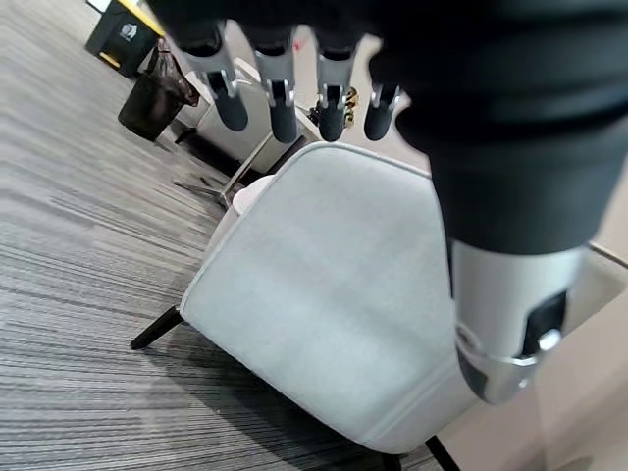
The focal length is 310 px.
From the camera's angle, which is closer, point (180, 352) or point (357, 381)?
point (357, 381)

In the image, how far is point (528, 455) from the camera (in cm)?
88.3

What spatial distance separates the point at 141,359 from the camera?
0.560 metres

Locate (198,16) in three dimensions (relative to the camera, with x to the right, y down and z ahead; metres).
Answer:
(-0.031, -0.060, 0.078)

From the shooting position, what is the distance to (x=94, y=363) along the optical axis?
504 millimetres

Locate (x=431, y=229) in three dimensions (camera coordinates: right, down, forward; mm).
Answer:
(150, -32, 408)

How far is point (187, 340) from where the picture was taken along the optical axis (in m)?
0.658

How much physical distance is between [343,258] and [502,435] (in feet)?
3.003

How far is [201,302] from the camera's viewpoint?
1.555 ft

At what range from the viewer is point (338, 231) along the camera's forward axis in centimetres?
42.4

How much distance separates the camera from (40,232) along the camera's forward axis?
24.44 inches

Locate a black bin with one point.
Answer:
[152,103]

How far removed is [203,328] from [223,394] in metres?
0.208

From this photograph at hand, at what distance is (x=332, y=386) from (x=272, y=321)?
0.142 meters

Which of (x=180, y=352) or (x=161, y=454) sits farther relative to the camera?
(x=180, y=352)

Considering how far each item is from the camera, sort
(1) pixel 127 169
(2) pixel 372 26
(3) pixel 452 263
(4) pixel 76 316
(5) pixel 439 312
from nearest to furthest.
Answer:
1. (2) pixel 372 26
2. (3) pixel 452 263
3. (5) pixel 439 312
4. (4) pixel 76 316
5. (1) pixel 127 169

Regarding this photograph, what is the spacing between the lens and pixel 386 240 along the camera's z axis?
419mm

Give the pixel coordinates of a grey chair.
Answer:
[324, 295]

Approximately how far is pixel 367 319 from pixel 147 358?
0.419 meters
